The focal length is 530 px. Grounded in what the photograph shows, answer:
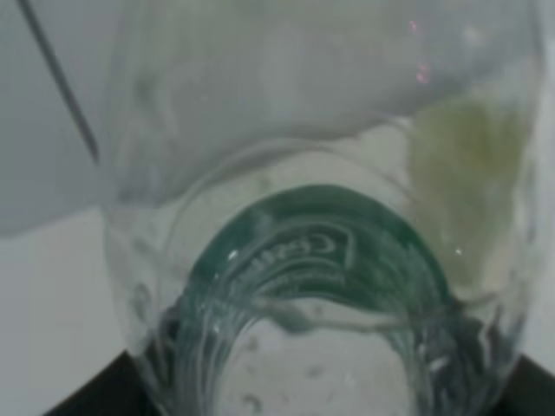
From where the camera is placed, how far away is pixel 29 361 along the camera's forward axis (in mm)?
313
